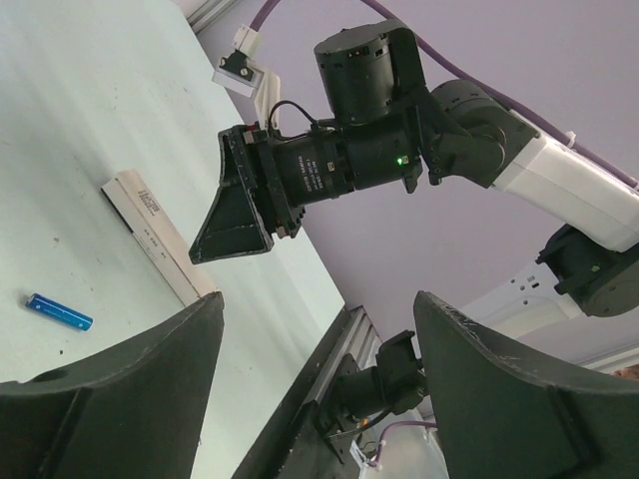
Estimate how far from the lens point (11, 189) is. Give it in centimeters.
Approx. 29.3 centimeters.

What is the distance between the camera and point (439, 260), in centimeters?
Approx. 81.1 centimeters.

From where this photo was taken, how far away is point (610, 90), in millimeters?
Approx. 671 millimeters.

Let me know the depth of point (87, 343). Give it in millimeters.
Approx. 286 millimeters.

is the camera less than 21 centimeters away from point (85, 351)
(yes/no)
No.

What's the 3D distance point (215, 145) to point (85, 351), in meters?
Approx. 0.420 meters.

